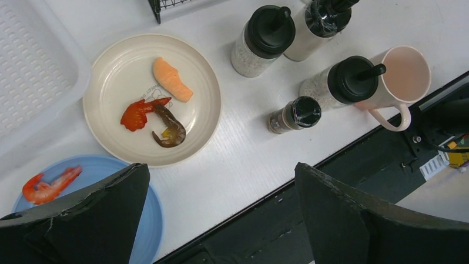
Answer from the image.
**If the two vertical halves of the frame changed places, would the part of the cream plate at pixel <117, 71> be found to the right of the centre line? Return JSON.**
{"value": "yes"}

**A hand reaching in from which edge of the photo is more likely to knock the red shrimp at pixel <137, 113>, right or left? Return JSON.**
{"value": "left"}

